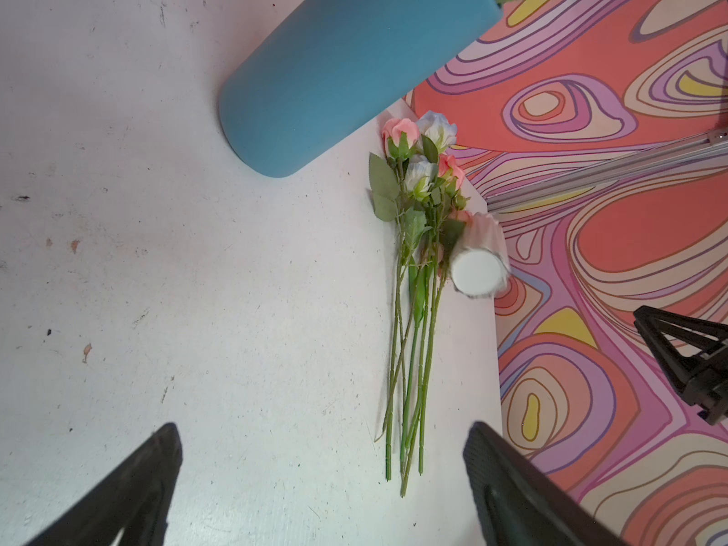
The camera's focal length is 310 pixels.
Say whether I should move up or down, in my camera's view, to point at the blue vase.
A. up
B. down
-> A
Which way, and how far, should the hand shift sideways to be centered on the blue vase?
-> 1.6 centimetres right
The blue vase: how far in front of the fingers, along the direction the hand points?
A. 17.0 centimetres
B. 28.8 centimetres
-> A
